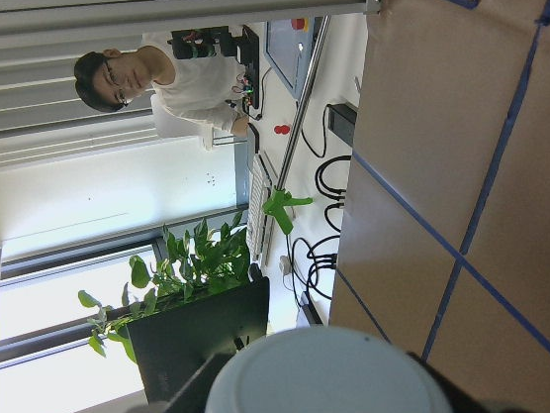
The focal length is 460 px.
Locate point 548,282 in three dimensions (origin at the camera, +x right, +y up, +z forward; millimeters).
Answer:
(242, -68, 406)

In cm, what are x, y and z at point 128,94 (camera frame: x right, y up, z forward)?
(-47.0, 35.8, 147.1)

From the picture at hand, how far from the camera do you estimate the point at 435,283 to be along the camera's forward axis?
1.837 feet

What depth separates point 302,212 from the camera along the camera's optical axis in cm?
111.1

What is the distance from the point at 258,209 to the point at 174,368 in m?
0.511

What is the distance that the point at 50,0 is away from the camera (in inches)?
15.58

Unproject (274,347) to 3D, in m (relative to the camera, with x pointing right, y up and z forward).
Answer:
(0.000, -0.037, 0.123)

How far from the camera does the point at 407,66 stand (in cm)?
51.8

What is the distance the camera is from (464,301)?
51.8cm

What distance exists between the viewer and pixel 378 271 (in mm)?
687

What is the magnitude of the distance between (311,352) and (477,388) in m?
0.501

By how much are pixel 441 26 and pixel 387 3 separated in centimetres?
9.1

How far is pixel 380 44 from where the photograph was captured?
553 mm

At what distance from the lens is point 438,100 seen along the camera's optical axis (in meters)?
0.483

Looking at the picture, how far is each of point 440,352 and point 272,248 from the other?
0.861m

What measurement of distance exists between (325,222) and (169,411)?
2.931ft

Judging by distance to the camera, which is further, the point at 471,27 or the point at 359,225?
the point at 359,225

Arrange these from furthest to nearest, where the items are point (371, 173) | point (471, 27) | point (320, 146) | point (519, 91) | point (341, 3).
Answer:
point (320, 146) → point (371, 173) → point (341, 3) → point (471, 27) → point (519, 91)

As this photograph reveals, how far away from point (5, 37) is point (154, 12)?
0.430 ft

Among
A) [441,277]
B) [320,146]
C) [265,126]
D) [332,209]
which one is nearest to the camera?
[441,277]

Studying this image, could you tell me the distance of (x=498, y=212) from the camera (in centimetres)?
44.2

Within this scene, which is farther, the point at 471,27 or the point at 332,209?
the point at 332,209

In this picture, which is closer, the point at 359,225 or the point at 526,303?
the point at 526,303
